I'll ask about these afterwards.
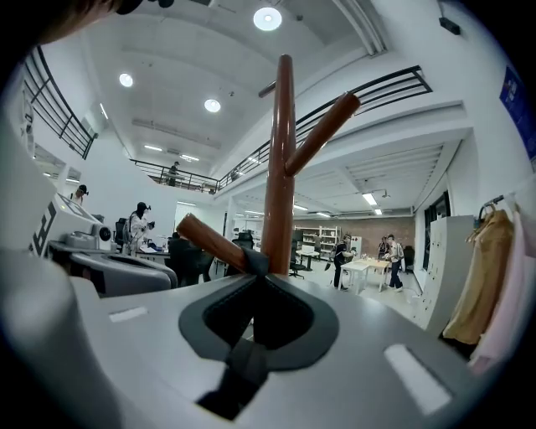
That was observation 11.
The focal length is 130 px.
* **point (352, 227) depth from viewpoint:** 5.21 meters
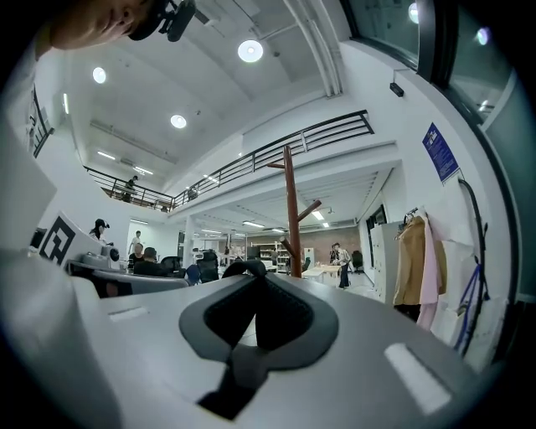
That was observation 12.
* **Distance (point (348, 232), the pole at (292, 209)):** 6.38 meters
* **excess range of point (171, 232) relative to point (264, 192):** 3.41 meters
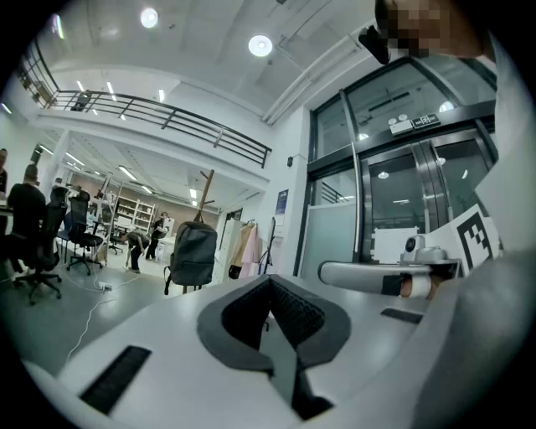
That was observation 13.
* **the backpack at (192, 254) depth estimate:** 0.77 meters
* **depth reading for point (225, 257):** 3.04 meters
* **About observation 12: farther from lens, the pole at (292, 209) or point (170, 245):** point (170, 245)
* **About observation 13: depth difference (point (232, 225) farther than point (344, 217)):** 1.53 meters
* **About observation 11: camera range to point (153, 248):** 1.82 meters
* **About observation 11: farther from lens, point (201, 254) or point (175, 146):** point (175, 146)
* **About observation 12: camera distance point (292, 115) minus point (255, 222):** -2.13 meters
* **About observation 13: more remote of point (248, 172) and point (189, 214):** point (189, 214)
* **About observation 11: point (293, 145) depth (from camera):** 0.14 meters
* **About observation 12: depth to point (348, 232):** 5.36 meters
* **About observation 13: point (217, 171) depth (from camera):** 2.49 meters
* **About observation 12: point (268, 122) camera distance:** 3.35 meters
